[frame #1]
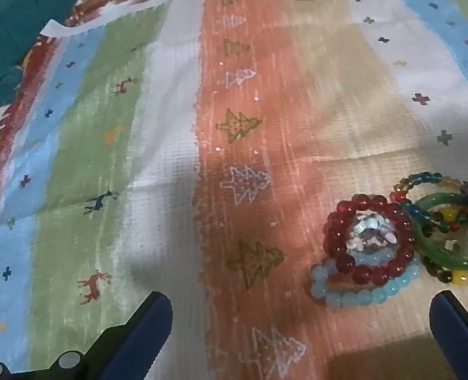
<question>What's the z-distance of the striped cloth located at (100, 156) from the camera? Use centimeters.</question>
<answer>31.2</answer>
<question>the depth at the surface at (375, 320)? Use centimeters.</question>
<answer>18.6</answer>
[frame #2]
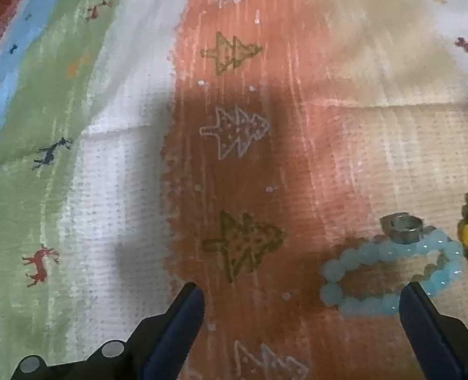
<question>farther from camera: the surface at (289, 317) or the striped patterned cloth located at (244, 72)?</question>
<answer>striped patterned cloth located at (244, 72)</answer>
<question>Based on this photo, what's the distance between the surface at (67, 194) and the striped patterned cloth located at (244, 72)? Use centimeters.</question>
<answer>14.0</answer>
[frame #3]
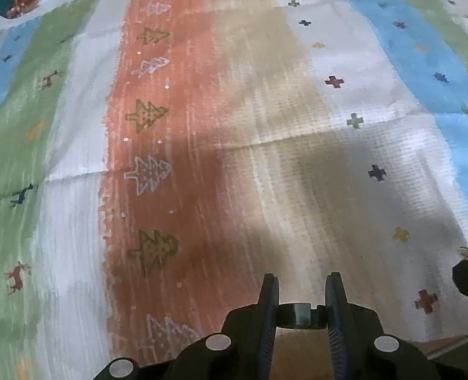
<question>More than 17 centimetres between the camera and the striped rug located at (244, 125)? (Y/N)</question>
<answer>Y</answer>
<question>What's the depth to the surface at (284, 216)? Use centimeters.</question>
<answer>23.9</answer>
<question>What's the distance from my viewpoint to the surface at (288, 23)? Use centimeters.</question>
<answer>35.5</answer>
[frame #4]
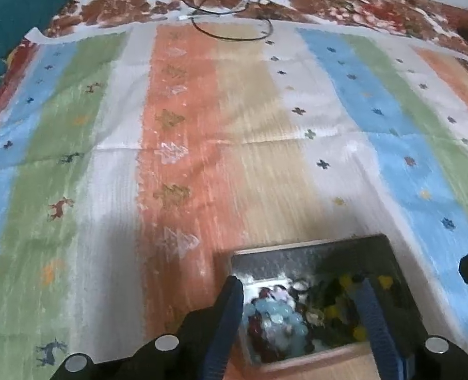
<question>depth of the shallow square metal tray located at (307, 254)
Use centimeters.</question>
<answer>25.9</answer>
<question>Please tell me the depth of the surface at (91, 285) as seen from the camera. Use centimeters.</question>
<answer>27.3</answer>
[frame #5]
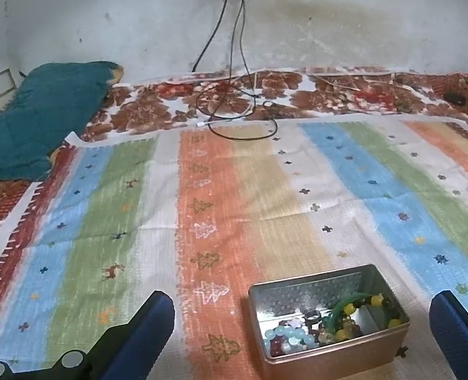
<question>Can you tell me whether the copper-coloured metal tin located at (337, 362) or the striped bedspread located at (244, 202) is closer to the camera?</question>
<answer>copper-coloured metal tin</answer>
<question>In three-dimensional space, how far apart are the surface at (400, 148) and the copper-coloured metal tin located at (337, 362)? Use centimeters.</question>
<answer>64.1</answer>
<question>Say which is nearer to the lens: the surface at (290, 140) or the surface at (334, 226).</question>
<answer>surface at (334, 226)</answer>
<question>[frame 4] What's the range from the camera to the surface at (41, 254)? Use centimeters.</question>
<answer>29.1</answer>
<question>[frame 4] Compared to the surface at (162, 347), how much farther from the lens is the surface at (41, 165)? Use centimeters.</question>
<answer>29.1</answer>
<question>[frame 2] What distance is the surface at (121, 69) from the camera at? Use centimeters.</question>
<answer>22.1</answer>
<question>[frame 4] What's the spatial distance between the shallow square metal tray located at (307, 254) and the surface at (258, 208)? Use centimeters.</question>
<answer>10.1</answer>
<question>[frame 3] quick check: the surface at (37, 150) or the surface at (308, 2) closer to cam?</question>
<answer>surface at (37, 150)</answer>
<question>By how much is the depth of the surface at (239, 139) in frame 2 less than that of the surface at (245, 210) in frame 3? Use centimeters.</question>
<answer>5.8</answer>
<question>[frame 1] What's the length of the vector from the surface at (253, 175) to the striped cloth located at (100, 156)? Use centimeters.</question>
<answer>16.7</answer>
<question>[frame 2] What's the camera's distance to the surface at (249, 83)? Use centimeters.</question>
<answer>19.8</answer>
